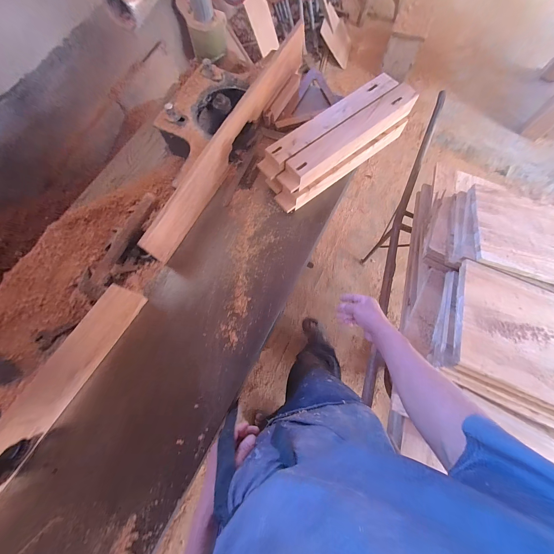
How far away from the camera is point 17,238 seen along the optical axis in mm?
1115

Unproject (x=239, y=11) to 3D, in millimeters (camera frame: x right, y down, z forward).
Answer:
(-259, -1849, 1702)

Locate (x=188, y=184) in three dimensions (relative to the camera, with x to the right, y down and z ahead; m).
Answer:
(-0.221, -0.231, 0.612)

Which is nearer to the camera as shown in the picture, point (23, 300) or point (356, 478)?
point (356, 478)

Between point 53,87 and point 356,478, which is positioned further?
point 53,87

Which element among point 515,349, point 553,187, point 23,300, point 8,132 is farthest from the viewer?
point 553,187

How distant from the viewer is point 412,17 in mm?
1521

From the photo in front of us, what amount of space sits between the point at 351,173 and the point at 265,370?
42.08 inches

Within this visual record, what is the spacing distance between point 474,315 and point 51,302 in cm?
109.4

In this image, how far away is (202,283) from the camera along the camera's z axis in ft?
2.141

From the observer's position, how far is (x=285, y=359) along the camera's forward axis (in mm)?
1372

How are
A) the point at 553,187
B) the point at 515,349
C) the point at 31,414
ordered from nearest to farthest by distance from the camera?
the point at 31,414, the point at 515,349, the point at 553,187

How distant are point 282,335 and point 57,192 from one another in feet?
4.751

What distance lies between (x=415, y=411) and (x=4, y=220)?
5.496 feet

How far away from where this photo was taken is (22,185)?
1.180 m

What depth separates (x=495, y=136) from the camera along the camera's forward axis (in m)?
1.679

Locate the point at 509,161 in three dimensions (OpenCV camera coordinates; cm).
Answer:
(155.8, -77.7, 163.9)

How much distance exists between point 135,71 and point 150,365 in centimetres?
160.1

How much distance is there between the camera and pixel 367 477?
0.864 feet

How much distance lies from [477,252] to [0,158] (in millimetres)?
1866

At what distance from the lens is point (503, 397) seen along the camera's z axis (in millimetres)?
575

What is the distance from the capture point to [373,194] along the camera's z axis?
1.655 meters

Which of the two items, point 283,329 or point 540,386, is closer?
point 540,386
